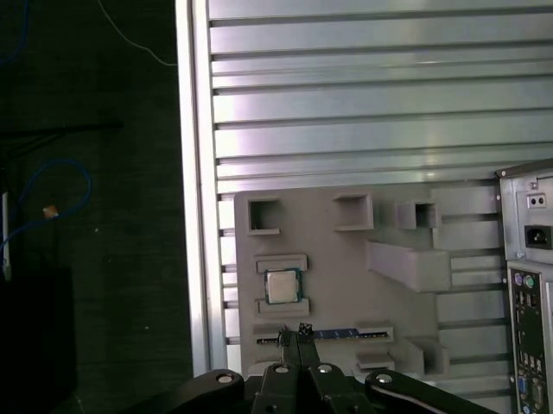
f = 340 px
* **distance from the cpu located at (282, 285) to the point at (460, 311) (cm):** 20.7
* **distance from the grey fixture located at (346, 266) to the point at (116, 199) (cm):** 107.4
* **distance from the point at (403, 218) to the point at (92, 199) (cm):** 117.5
